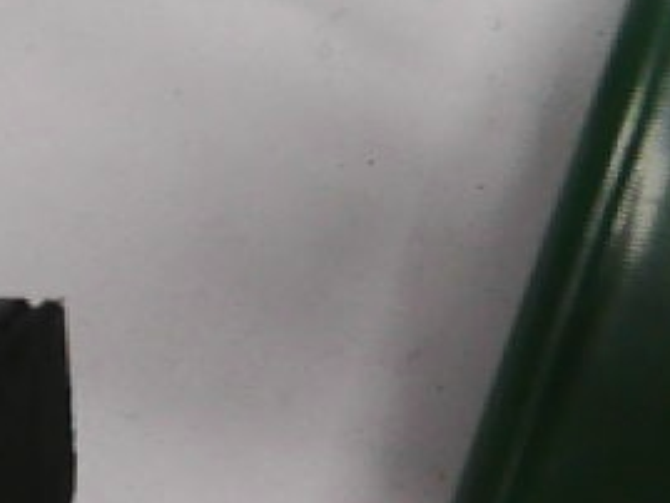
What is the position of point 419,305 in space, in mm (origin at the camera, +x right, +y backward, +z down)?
(20, -292, 13)

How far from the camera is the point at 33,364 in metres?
0.107

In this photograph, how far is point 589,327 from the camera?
0.737 feet

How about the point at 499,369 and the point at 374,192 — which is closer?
the point at 499,369

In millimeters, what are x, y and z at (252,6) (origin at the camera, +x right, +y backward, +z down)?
(-19, -283, -57)

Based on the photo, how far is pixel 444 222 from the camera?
0.289 meters

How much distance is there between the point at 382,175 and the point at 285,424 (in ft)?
0.204

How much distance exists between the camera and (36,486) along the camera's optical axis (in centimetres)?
10.8

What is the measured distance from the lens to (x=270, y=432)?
29.7 centimetres

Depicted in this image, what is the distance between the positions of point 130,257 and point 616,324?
12.0 cm

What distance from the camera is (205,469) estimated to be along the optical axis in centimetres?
29.9

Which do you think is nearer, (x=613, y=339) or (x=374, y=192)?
(x=613, y=339)

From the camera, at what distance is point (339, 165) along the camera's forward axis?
0.944 feet

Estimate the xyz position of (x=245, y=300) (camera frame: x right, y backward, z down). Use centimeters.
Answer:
(-2.1, -29.3, 1.1)

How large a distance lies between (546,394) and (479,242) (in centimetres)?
6.8

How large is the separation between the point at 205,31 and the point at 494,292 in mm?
92

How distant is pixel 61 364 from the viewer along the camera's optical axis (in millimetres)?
112

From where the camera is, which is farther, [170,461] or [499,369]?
[170,461]

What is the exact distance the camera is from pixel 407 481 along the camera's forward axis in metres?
0.298

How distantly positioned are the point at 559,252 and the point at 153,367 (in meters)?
0.110
